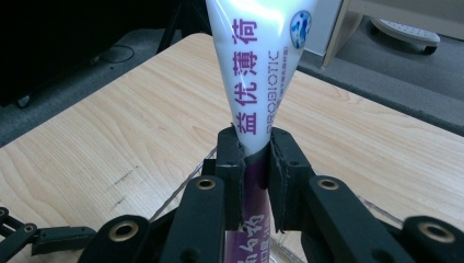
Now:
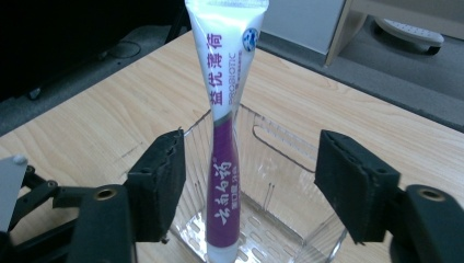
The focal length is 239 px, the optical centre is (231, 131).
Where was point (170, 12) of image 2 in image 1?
[163, 15]
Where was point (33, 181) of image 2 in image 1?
[8, 224]
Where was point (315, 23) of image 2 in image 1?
[312, 24]
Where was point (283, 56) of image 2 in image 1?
hidden
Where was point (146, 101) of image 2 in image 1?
[140, 117]
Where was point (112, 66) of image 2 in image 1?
[104, 71]
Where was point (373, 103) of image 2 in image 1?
[389, 114]
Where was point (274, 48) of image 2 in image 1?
hidden
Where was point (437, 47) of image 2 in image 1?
[433, 47]
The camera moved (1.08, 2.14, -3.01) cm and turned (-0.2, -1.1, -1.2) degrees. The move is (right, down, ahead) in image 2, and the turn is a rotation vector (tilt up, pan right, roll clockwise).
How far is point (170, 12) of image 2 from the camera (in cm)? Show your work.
Match in image 1: (163, 15)
Lens distortion: small
Corrected for the turn = (163, 15) rotated by (0.2, 1.1, 1.2) degrees = (170, 13)
Shift in y = 13 − 12 = 1 px, too small to triangulate
Depth ≈ 151.1 cm
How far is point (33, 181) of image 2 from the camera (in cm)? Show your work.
Match in image 1: (8, 224)
Lens distortion: small
Corrected for the turn = (8, 224) rotated by (0.2, 1.1, 1.2) degrees = (15, 217)
Shift in y = 217 − 181 = 36 px
Pixels from centre = 217 − 131 = 86 px
Depth = (focal length × move down − pixels from centre × move ahead) / shift = (239 × 2.14 − 86 × (-3.01)) / 36 = (511.46 − (-258.86)) / 36 = 770.32 / 36 = 21.4 cm
